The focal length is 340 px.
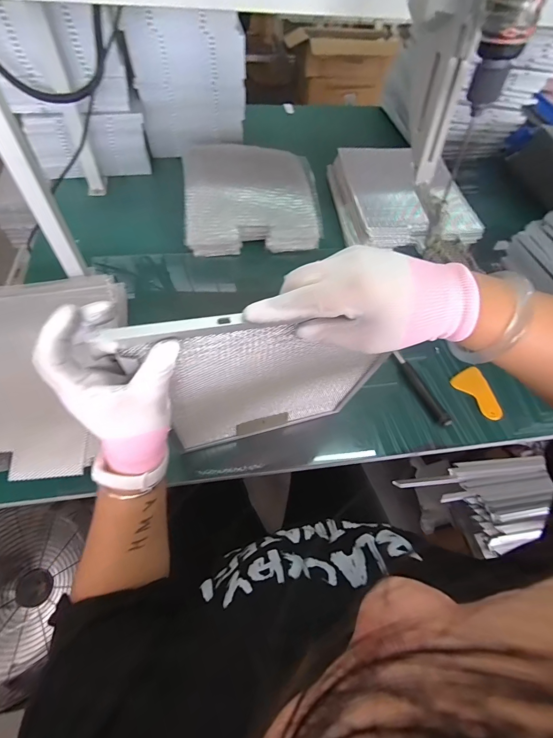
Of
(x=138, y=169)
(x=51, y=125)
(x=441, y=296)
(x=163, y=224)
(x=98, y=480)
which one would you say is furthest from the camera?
(x=163, y=224)

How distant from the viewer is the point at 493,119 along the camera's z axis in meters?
0.978

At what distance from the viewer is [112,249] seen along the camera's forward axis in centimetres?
97.4

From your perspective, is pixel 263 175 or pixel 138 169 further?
pixel 138 169

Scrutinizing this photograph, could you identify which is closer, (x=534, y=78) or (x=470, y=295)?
(x=470, y=295)

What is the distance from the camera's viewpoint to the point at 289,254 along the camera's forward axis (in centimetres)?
82.2

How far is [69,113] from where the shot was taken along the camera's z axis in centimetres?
71.4

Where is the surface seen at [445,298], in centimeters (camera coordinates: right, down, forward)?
(12.1, -5.1, 25.2)

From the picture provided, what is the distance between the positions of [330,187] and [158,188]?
0.474m

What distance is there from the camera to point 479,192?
1167 mm

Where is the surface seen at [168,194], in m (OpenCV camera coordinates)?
(-0.310, -0.495, 0.967)

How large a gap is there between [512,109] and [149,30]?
930mm

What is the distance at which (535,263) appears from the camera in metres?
0.665

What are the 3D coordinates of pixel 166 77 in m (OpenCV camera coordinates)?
(-0.256, -0.676, 0.790)

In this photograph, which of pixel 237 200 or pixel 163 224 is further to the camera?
pixel 163 224

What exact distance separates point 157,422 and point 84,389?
0.063 metres

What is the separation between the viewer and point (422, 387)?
0.638 metres

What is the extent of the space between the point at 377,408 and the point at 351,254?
42.06 inches

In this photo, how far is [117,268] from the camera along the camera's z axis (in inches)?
39.36

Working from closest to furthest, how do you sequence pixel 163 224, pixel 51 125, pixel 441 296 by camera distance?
pixel 441 296, pixel 51 125, pixel 163 224

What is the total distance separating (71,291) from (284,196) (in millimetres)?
499

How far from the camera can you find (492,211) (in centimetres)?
109.1

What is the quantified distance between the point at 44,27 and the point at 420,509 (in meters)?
1.558
